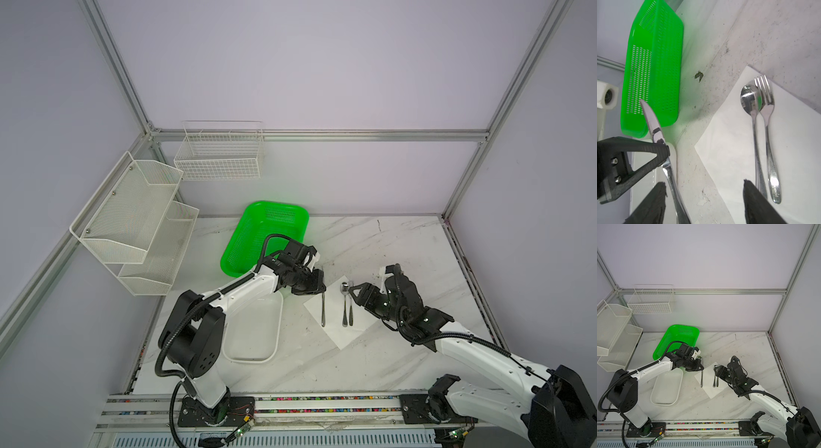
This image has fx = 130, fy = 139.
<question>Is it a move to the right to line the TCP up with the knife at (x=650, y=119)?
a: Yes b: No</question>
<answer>b</answer>
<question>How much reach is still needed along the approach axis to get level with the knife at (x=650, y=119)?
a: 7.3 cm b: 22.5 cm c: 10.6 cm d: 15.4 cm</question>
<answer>c</answer>
